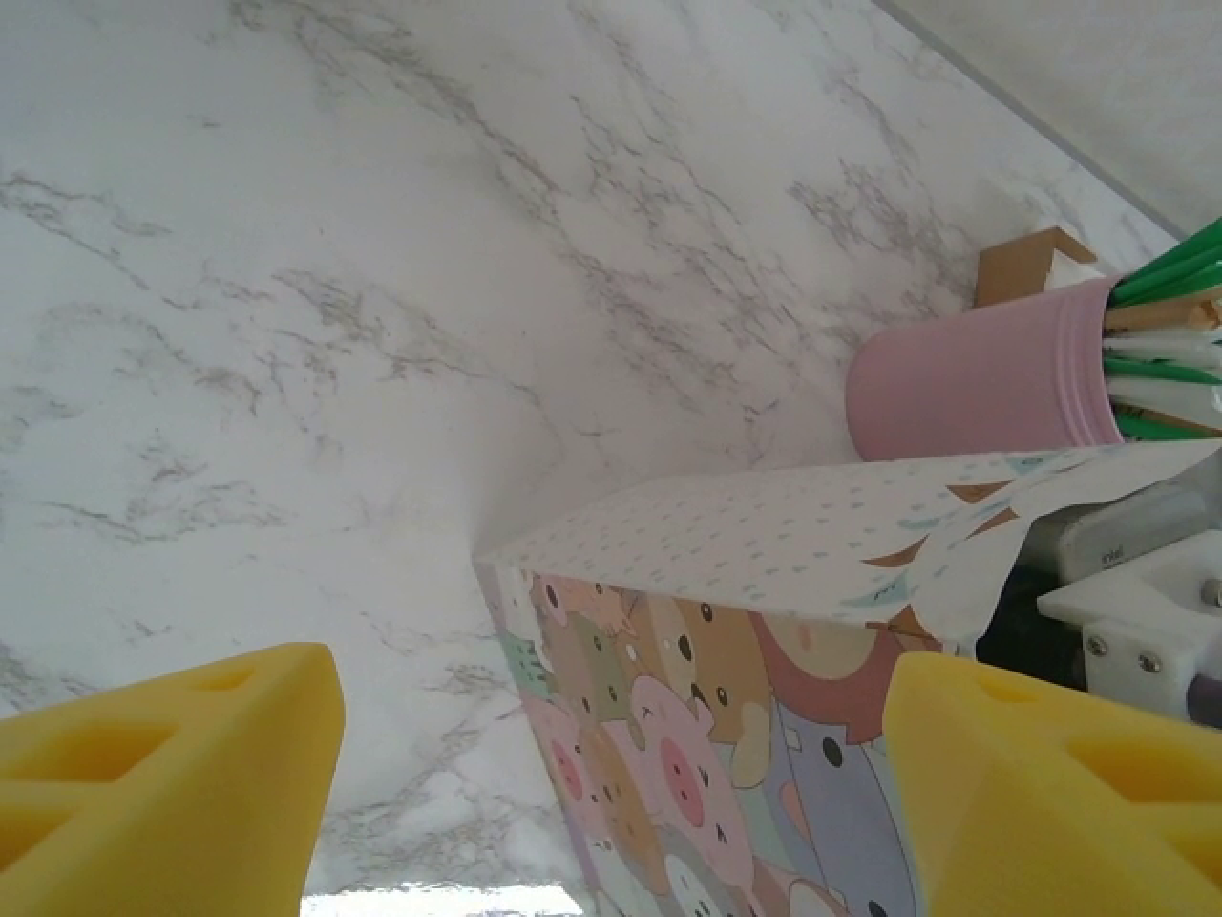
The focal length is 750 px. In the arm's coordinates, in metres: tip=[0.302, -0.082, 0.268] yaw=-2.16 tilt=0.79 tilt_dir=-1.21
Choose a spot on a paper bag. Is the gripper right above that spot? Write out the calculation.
Paper bag: at (707, 631)
Going straight down, the gripper lands at: (309, 577)
Gap right in the picture ≈ 0.070 m
Gap up in the picture ≈ -0.005 m
Picture right, in the arm's axes = (cos(yaw), sin(yaw)) = (cos(-2.16), sin(-2.16)) = (-0.556, -0.831)
Picture up, in the arm's axes = (-sin(yaw), cos(yaw)) = (0.831, -0.556)
Move = gap right · picture right + gap up · picture up = 0.070 · (-0.556, -0.831) + (-0.005) · (0.831, -0.556) = (-0.043, -0.055) m
Target = tip + move = (0.302, -0.082) + (-0.043, -0.055) = (0.259, -0.137) m
Distance to move = √((-0.043)² + (-0.055)²) = 0.070 m
Lined up (within 0.02 m)? 0.070 ≥ 0.02, so no
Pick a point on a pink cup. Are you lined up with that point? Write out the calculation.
Pink cup: at (995, 377)
Going straight down, the gripper lands at: (309, 577)
Gap right in the picture ≈ 0.324 m
Gap up in the picture ≈ 0.107 m
Picture right, in the arm's axes = (cos(yaw), sin(yaw)) = (cos(-2.16), sin(-2.16)) = (-0.556, -0.831)
Picture up, in the arm's axes = (-sin(yaw), cos(yaw)) = (0.831, -0.556)
Move = gap right · picture right + gap up · picture up = 0.324 · (-0.556, -0.831) + 0.107 · (0.831, -0.556) = (-0.091, -0.329) m
Target = tip + move = (0.302, -0.082) + (-0.091, -0.329) = (0.211, -0.411) m
Distance to move = √((-0.091)² + (-0.329)²) = 0.341 m
Lined up (within 0.02 m)? 0.341 ≥ 0.02, so no
